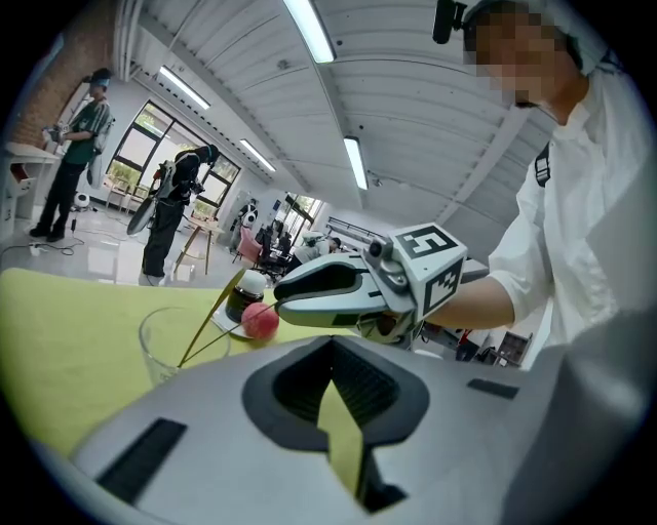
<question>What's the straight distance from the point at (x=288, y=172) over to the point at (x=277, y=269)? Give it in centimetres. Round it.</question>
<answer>247 centimetres.</answer>
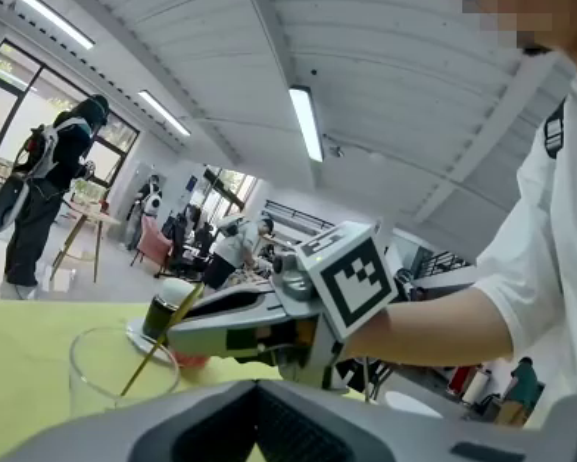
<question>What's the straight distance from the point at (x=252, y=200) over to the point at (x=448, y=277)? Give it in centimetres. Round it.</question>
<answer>494 centimetres.</answer>
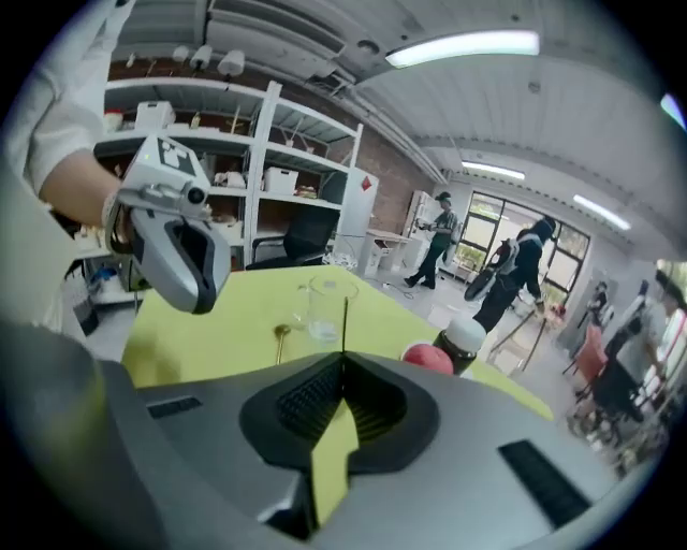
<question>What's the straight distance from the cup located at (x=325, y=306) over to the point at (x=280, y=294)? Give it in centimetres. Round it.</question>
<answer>19 centimetres.</answer>
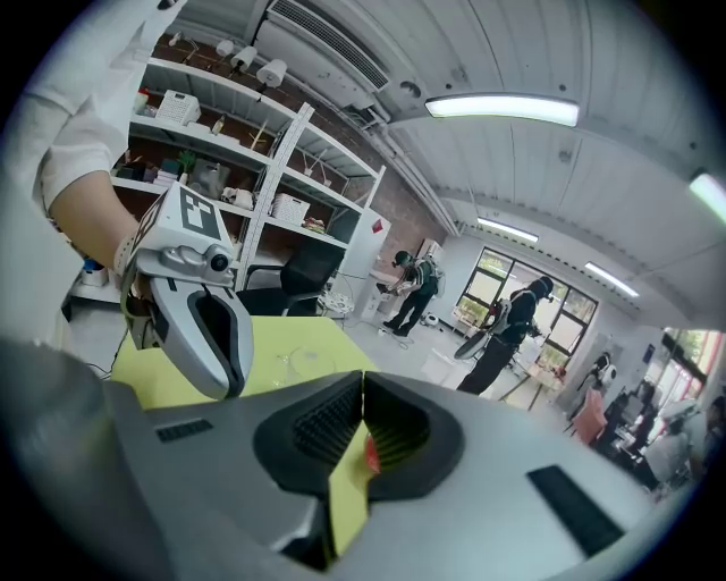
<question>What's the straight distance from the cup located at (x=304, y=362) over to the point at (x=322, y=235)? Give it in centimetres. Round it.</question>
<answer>142 centimetres.</answer>
